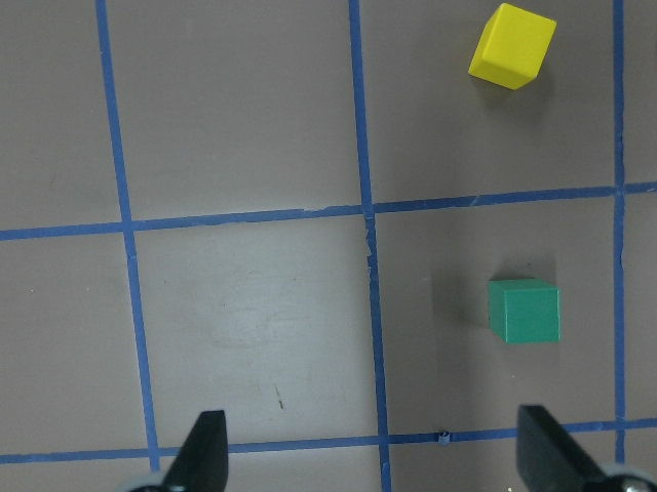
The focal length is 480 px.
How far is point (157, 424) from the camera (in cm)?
51.1
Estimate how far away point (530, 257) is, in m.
0.47
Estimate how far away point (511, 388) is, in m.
0.49
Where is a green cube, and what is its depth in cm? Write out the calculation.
Location: (524, 306)
Edge pixels: (489, 311), (558, 311)
Apparent size = 558 − 489 = 69 px
Real size ≈ 6.4 cm
Distance = focal length × real size / apparent size = 480 × 6.4 / 69 = 44.5 cm
